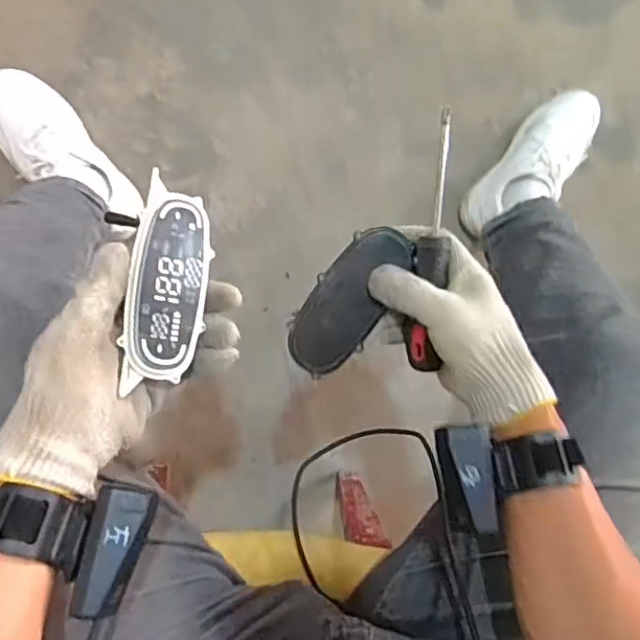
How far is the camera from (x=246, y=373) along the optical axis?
0.893 metres

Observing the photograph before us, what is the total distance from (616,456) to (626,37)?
693 millimetres

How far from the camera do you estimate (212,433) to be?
2.981 ft

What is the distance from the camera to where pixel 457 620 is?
0.494m

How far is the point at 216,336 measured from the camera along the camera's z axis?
44.1 cm

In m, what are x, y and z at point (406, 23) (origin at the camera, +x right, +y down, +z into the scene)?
(0.128, -0.441, 0.870)

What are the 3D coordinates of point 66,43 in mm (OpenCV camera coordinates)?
(-344, -381, 816)

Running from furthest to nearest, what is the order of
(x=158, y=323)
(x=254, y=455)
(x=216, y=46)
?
1. (x=254, y=455)
2. (x=216, y=46)
3. (x=158, y=323)

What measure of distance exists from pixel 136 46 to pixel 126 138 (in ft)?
0.415

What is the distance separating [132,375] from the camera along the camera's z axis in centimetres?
41.4

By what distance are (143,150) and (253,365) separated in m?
0.342

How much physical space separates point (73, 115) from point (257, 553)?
0.592 meters

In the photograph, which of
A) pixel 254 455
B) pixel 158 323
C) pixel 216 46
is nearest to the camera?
pixel 158 323

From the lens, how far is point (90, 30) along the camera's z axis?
0.816 meters

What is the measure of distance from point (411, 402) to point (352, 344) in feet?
1.384

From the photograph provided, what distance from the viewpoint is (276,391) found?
0.900 m

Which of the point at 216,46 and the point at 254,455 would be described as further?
the point at 254,455

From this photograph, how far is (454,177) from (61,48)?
1.915ft

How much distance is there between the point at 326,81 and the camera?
0.863 m

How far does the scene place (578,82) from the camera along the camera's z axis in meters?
0.874

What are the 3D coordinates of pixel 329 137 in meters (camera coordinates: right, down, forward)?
(0.015, -0.266, 0.863)

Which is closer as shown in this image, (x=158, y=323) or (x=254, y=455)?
(x=158, y=323)
